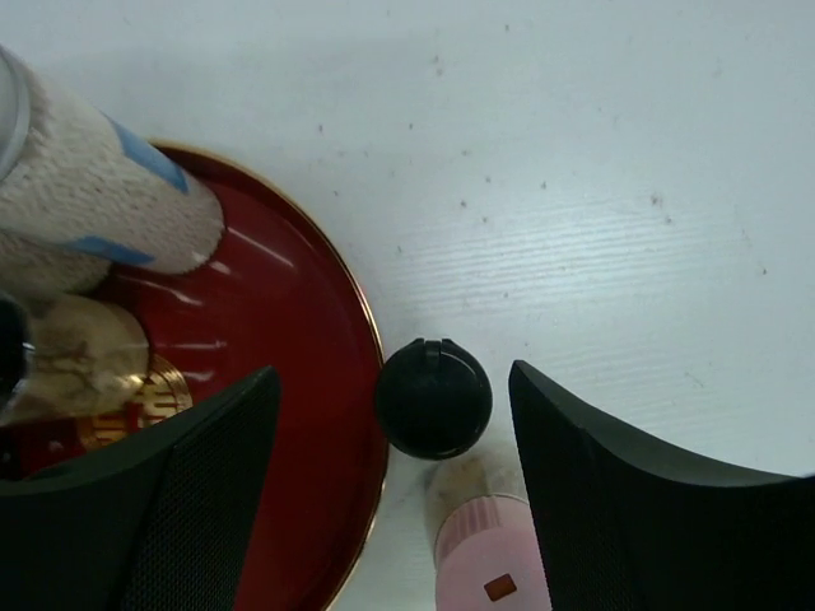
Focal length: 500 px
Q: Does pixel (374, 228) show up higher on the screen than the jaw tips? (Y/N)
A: Y
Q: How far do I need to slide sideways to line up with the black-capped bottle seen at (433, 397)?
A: 0.013 meters to the right
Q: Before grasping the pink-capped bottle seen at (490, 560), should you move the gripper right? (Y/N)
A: Y
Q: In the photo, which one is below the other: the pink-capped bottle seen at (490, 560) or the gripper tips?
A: the pink-capped bottle seen at (490, 560)
